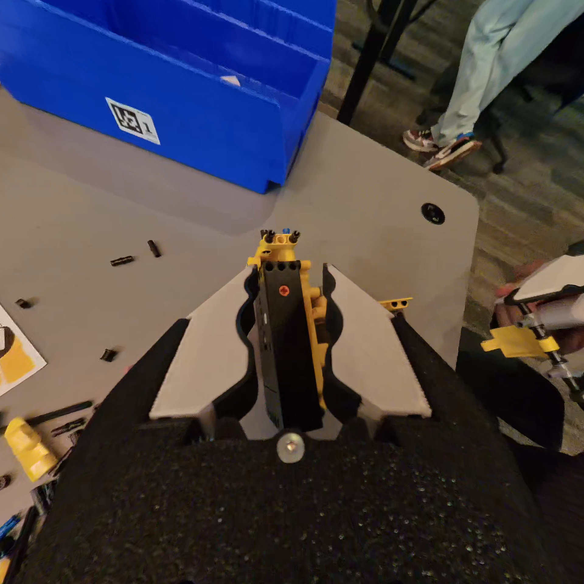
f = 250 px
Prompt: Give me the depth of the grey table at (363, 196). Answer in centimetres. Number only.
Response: 30.3

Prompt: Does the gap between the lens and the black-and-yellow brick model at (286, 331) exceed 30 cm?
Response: no

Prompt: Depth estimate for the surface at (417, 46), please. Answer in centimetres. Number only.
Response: 217.5

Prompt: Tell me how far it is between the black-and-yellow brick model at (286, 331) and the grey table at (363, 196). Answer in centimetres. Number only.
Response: 23.0

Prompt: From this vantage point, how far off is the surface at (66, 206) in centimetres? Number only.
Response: 21.7

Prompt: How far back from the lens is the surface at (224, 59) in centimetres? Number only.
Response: 32.6

